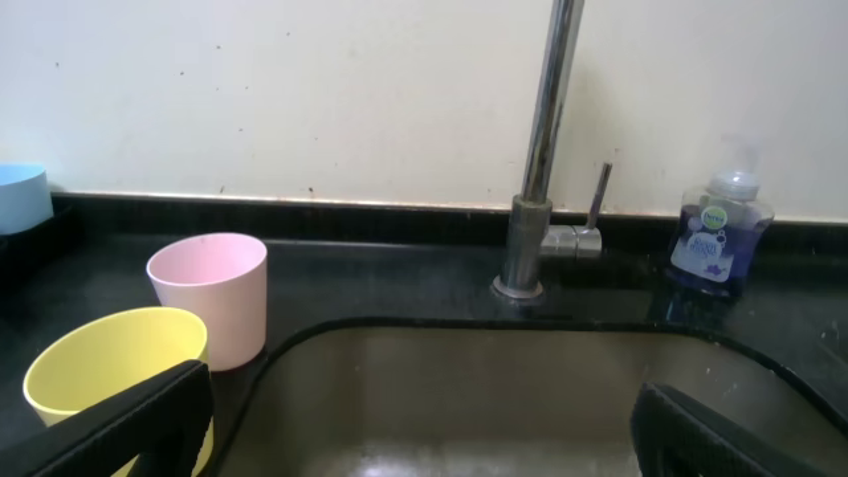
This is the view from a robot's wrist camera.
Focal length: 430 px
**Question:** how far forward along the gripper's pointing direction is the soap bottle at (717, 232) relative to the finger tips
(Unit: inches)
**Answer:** Approximately 9.5 inches.

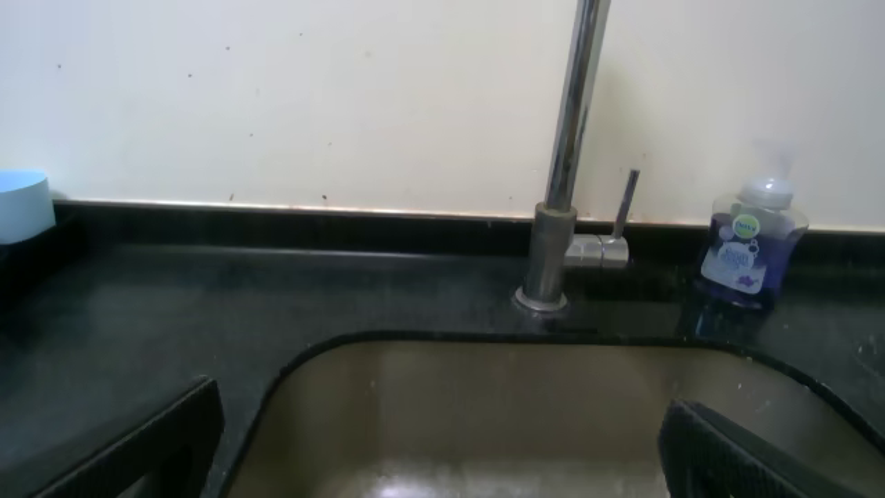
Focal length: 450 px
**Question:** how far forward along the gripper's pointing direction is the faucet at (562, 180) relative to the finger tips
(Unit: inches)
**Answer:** Approximately 9.2 inches.

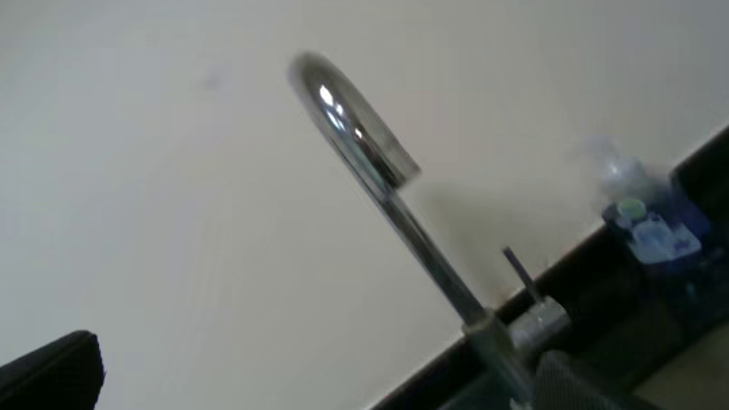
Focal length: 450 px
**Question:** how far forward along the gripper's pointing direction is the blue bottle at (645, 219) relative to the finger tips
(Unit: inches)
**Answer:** Approximately 9.6 inches.

